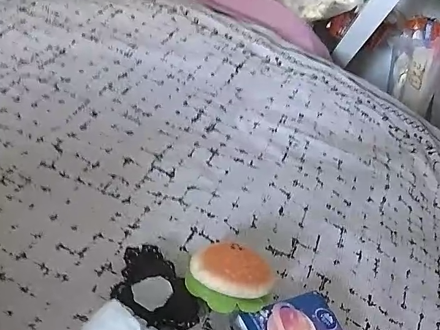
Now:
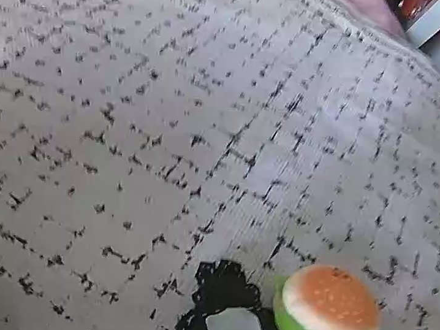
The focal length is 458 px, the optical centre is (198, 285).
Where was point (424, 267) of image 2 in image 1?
[326, 244]
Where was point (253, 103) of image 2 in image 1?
[176, 128]
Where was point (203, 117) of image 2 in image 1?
[133, 143]
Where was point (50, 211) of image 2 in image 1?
[16, 222]
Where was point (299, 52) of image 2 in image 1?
[220, 81]
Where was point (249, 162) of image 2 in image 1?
[170, 174]
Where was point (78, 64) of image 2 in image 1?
[34, 109]
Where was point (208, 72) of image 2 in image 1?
[139, 106]
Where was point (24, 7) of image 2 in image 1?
out of view
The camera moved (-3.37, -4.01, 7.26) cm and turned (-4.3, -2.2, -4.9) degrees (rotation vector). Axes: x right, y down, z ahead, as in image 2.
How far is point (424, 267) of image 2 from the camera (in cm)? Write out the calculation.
In image 1: (326, 244)
Lens distortion: too large to triangulate
Estimated depth ≈ 29.5 cm
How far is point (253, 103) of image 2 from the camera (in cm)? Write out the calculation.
In image 1: (176, 128)
Lens distortion: too large to triangulate
Estimated depth ≈ 32.8 cm
